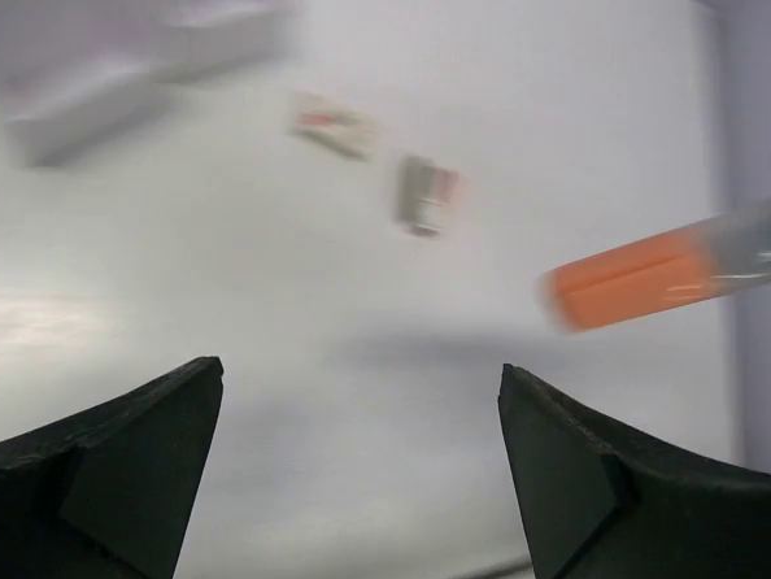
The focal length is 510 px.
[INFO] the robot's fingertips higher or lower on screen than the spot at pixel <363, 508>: Higher.
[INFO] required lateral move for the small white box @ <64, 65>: Left.
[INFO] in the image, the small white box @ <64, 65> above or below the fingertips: Above.
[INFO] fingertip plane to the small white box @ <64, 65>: 21.6 centimetres.
